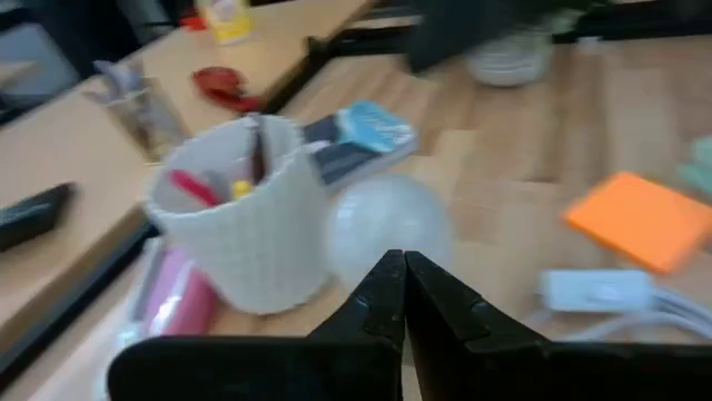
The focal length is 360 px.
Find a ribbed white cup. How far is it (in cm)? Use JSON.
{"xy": [250, 238], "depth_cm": 23.2}
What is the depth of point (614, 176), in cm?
30.4
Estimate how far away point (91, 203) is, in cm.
49.8
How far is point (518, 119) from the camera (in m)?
0.404
